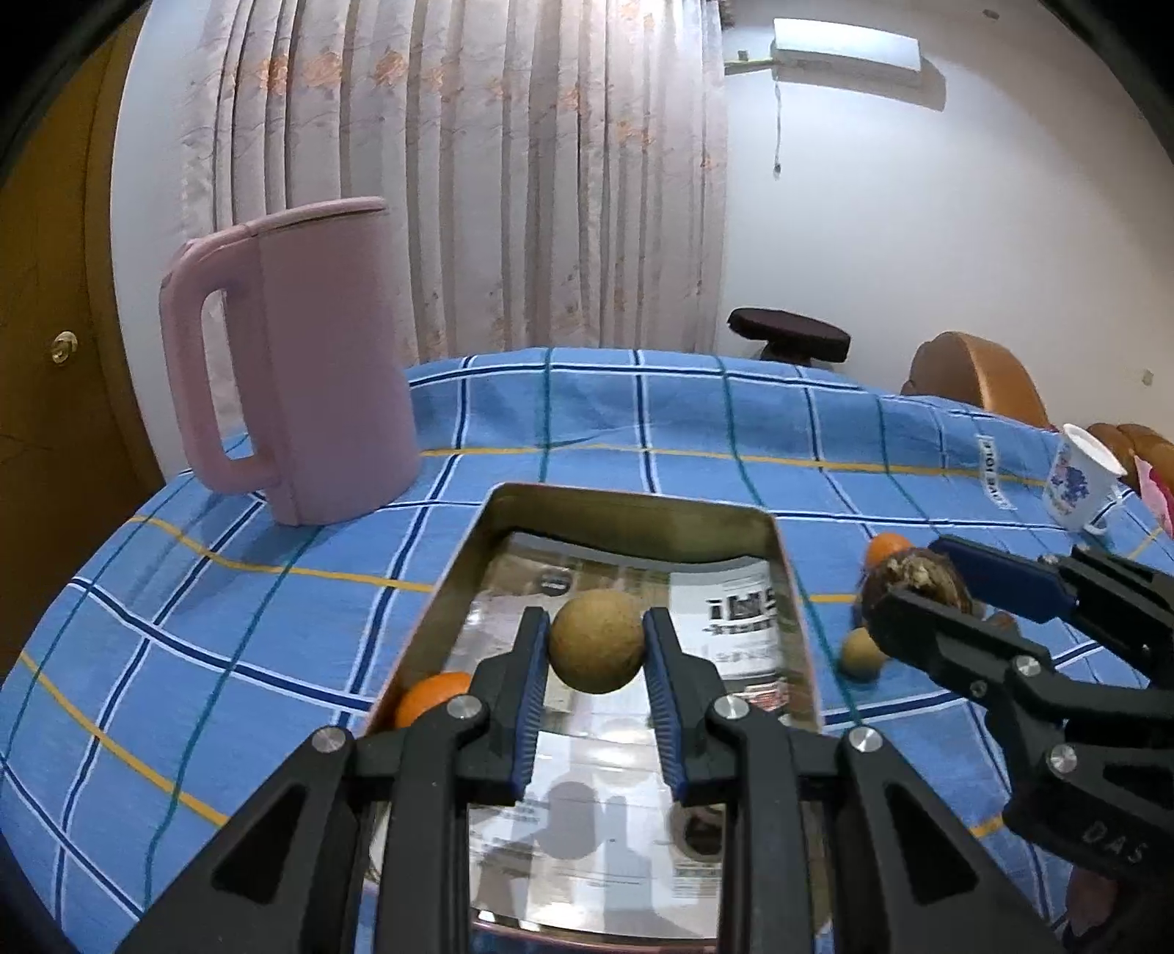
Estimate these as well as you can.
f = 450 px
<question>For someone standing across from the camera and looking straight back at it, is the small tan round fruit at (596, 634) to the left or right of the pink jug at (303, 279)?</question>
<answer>Left.</answer>
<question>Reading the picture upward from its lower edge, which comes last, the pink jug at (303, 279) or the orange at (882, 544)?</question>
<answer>The pink jug.</answer>
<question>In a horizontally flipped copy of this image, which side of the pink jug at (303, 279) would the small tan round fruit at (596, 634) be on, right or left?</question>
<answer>Left.</answer>
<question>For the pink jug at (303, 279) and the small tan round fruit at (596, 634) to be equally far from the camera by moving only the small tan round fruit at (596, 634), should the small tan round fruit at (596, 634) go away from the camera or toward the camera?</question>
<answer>Away from the camera.</answer>
